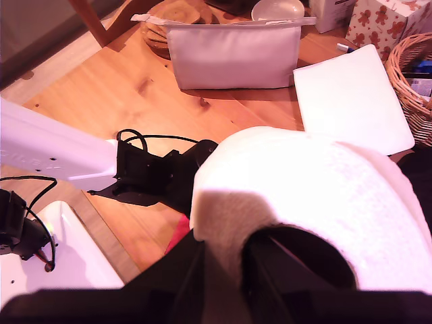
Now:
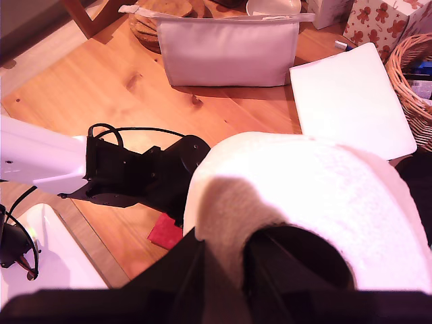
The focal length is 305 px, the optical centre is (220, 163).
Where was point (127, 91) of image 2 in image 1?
[139, 95]
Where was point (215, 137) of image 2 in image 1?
[221, 136]
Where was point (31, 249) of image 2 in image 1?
[48, 243]
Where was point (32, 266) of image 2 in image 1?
[50, 259]
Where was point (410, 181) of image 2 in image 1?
[411, 176]
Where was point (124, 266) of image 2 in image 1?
[136, 259]
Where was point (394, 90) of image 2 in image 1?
[393, 87]
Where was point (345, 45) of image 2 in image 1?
[346, 47]
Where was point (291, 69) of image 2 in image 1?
[294, 71]
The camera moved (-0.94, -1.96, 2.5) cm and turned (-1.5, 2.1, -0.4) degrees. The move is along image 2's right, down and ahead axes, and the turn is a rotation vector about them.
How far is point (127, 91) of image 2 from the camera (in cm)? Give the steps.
In image 1: (139, 95)
Lens distortion: small
Corrected for the turn = (139, 95) rotated by (1.5, -2.1, 0.4) degrees = (127, 85)
Parallax in y = 85 - 91 = -6 px, too small to triangulate
Depth ≈ 69.1 cm
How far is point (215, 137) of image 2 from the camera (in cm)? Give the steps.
In image 1: (221, 136)
Lens distortion: small
Corrected for the turn = (221, 136) rotated by (1.5, -2.1, 0.4) degrees = (210, 128)
Parallax in y = 128 - 137 = -9 px, too small to triangulate
Depth ≈ 61.2 cm
